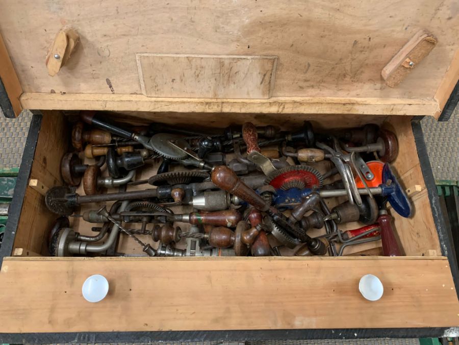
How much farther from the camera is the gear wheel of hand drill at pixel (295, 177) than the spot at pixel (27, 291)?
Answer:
Approximately 6.8 inches.
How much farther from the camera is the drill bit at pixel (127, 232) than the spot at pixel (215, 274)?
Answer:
Approximately 5.6 inches.
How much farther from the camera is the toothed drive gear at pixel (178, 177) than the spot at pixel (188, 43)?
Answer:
Approximately 6.6 inches.
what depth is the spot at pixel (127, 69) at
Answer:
Approximately 28.6 inches.
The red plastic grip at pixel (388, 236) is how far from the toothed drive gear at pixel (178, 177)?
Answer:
Approximately 16.9 inches.
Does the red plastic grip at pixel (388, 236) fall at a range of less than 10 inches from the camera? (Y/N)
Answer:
N.
